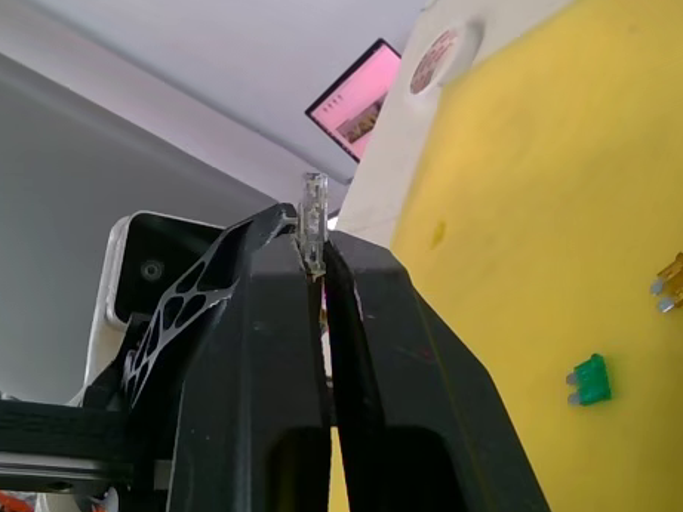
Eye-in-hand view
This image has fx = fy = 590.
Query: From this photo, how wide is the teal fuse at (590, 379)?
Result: approx. 16 mm
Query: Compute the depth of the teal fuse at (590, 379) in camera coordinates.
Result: approx. 242 mm
